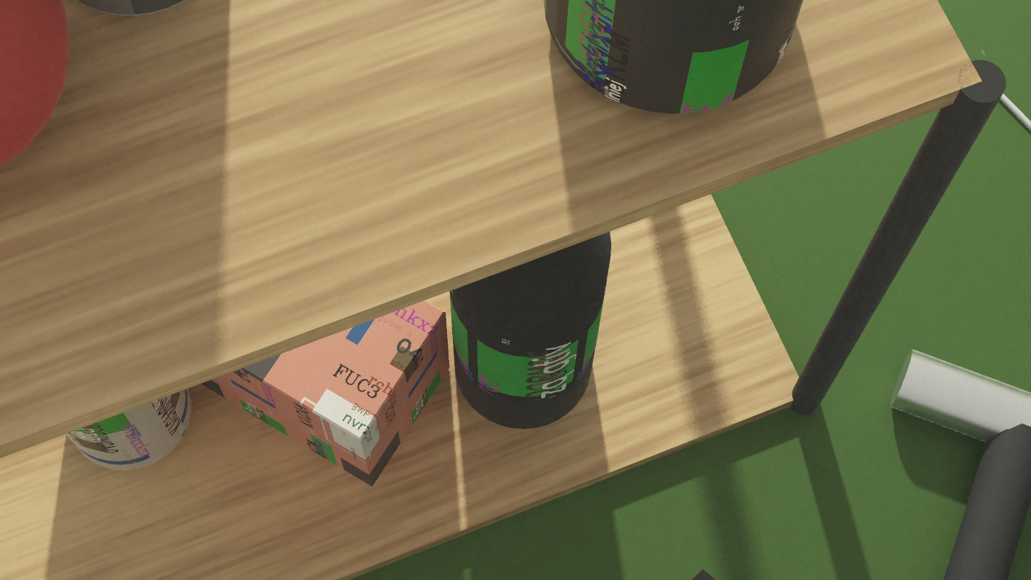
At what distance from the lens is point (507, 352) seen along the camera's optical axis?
2.229ft

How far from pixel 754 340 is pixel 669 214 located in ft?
0.23

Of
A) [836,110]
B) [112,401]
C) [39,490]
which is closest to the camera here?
[112,401]

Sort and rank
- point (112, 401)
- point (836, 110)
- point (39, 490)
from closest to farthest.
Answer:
point (112, 401) < point (836, 110) < point (39, 490)

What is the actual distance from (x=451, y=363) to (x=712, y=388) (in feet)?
0.38

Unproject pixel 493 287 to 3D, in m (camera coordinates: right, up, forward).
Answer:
(-0.008, 0.001, 0.634)

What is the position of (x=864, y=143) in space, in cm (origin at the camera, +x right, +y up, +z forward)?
(16.2, 6.8, 83.3)

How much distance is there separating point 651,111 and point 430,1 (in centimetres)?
7.2

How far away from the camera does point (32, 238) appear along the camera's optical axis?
0.48 metres

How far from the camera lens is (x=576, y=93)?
0.50m

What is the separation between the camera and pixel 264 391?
717 mm

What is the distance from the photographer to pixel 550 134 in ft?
1.62

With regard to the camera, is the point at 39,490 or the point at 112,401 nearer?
the point at 112,401

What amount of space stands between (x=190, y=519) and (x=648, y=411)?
201 millimetres

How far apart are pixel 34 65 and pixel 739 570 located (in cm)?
41.9

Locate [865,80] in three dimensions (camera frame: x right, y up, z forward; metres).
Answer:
(0.098, 0.059, 0.502)

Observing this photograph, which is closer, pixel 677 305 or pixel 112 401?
pixel 112 401

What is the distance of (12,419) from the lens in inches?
18.28

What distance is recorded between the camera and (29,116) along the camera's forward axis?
455 millimetres

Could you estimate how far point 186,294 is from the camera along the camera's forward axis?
0.48m

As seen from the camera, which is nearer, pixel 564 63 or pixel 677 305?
pixel 564 63

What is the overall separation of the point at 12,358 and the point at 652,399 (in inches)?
14.32

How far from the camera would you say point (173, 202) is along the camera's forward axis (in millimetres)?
486
